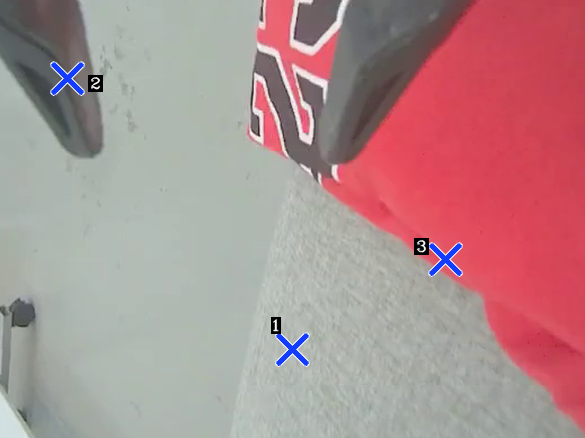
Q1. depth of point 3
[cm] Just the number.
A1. 14.7

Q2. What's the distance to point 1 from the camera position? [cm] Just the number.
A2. 24.1

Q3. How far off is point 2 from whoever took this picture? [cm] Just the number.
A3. 8.3

